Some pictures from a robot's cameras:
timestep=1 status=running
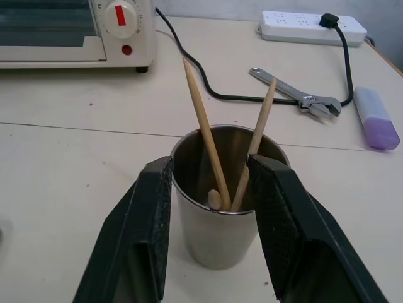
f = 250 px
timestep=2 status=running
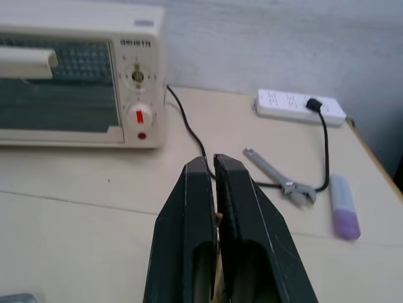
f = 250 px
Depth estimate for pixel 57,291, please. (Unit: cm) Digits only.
24.5
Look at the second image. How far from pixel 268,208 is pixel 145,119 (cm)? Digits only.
31.0
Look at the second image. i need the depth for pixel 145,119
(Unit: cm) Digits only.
35.6
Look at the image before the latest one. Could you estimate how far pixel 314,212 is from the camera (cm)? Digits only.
6.3
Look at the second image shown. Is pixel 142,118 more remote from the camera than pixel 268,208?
yes
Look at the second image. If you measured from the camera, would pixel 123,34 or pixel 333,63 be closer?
pixel 123,34
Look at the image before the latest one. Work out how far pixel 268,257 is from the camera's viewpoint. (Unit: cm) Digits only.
7.8
